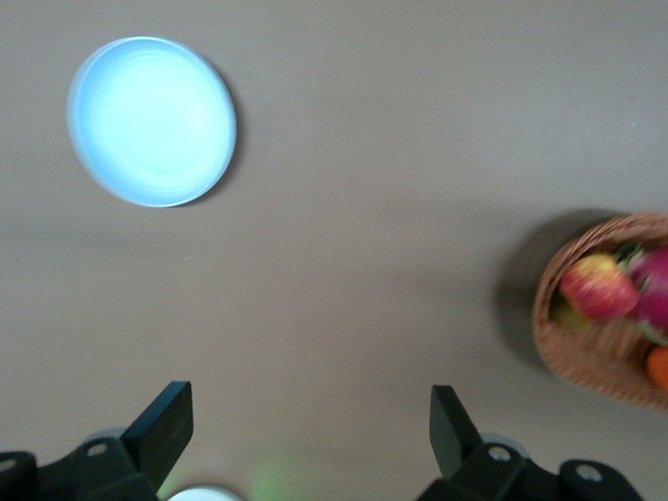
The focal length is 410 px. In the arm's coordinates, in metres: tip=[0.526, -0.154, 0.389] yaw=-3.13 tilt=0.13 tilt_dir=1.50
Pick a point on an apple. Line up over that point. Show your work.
Apple: pixel (598, 289)
Going straight down, the gripper lands at: (332, 237)
Offset right in the image ~ 0.290 m
Offset up in the image ~ -0.042 m
Image right, in the arm's axes = (cos(yaw), sin(yaw)) = (cos(-3.13), sin(-3.13)) = (-1.000, -0.012)
Image up, in the arm's axes = (-sin(yaw), cos(yaw)) = (0.012, -1.000)
Move = offset right * image right + offset up * image up = 0.290 * (-1.000, -0.012) + (-0.042) * (0.012, -1.000) = (-0.291, 0.039) m
New position = tip + move = (0.526, -0.154) + (-0.291, 0.039) = (0.235, -0.115) m
Distance to move = sqrt((-0.291)**2 + 0.039**2) = 0.294 m
Lined up to begin with (within 0.02 m)? 0.294 >= 0.02, so no
